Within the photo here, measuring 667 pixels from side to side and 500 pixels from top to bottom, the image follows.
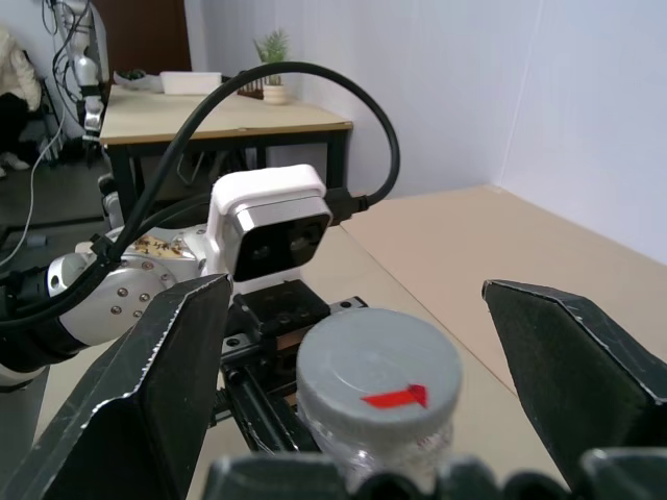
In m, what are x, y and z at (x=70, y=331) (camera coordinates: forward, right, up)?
(0.244, -0.155, -0.049)

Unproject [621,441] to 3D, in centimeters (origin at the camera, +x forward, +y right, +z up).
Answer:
(6.1, 4.4, -2.9)

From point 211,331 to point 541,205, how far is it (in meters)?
0.855

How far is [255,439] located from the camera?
0.471 ft

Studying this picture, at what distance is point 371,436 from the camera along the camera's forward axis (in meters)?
0.098

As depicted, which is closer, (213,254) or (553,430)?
(553,430)

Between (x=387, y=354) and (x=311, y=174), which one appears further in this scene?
(x=311, y=174)

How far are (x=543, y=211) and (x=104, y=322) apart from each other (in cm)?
78.6

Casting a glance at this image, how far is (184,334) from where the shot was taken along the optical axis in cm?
7.2

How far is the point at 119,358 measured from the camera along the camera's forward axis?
63mm

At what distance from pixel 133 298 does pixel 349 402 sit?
0.599 ft

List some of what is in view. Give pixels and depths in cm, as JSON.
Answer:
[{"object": "grey lid", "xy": [377, 367], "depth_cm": 11.0}]

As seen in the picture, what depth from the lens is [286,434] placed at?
0.443ft

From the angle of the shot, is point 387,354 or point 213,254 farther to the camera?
point 213,254

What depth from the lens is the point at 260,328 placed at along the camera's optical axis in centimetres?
17.2

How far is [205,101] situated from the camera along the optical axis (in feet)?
0.579

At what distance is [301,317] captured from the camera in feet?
0.590

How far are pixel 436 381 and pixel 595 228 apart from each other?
0.760 meters
